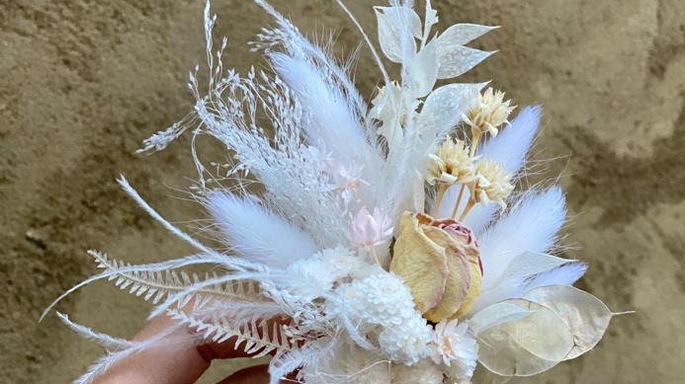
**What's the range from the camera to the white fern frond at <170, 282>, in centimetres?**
Around 28.8 centimetres.

